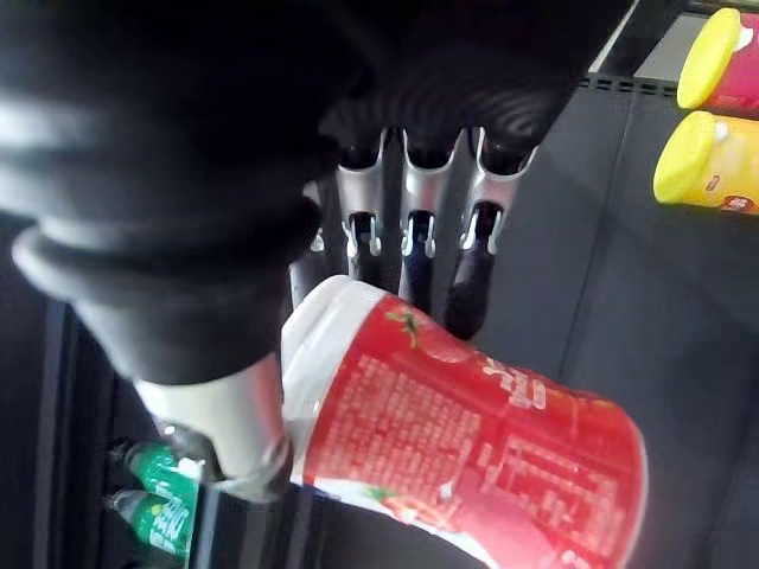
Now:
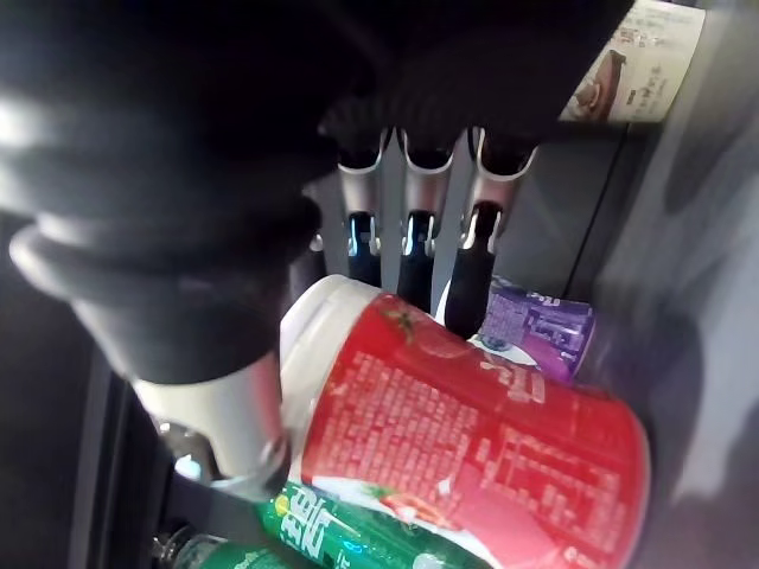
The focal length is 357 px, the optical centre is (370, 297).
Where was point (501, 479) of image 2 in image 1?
moved
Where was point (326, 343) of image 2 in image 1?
moved
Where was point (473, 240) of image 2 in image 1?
on the gripper
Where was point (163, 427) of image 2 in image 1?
on the gripper
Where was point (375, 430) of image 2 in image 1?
moved
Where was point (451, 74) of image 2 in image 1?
on the gripper
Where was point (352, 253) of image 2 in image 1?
on the gripper
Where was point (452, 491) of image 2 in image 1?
moved
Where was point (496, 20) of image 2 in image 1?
on the gripper
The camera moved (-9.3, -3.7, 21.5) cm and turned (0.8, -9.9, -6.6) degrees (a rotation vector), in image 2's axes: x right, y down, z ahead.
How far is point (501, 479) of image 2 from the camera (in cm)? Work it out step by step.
Same point in image 1: it moved, so can't triangulate
Depth by eye ≈ 8.9 cm
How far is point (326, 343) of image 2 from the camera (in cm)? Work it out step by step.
Same point in image 1: it moved, so can't triangulate
Depth by eye ≈ 9.8 cm
